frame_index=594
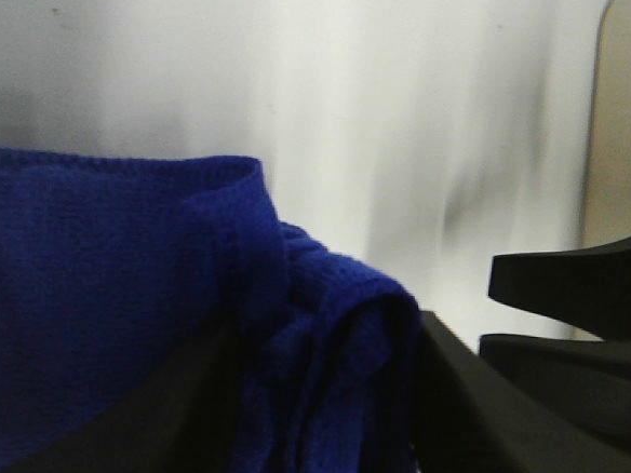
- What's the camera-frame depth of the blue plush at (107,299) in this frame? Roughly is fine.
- The camera is 0.12 m from the blue plush at (107,299).
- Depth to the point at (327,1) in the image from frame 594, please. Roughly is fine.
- I'd estimate 0.22 m.
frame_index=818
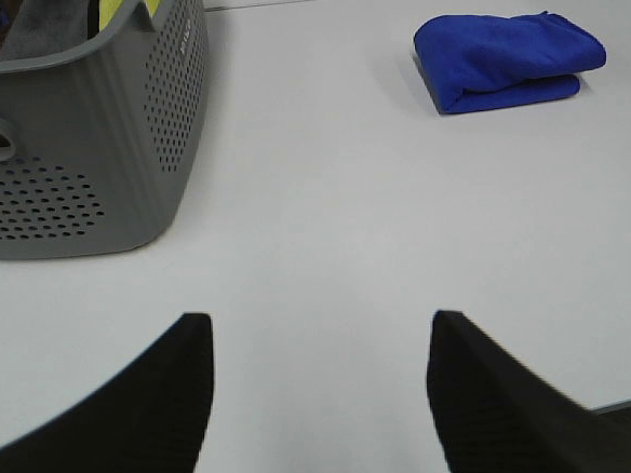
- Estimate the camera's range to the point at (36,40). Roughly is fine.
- About 0.44 m from the camera.
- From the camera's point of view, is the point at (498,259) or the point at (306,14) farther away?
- The point at (306,14) is the farther one.
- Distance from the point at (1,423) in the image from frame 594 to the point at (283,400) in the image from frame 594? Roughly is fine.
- 0.06 m
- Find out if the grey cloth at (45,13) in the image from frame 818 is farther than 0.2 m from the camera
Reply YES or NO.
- YES.
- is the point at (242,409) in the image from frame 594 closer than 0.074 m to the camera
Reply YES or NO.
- NO.
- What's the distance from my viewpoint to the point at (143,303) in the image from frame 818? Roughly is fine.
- It's 0.41 m away.
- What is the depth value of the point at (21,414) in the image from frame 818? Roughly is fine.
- Roughly 0.36 m.
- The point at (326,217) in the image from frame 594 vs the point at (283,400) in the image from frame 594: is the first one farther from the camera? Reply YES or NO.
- YES.
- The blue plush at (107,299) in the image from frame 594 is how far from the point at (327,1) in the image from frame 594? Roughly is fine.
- Straight line: 0.16 m.
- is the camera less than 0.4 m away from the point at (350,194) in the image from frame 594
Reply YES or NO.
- YES.
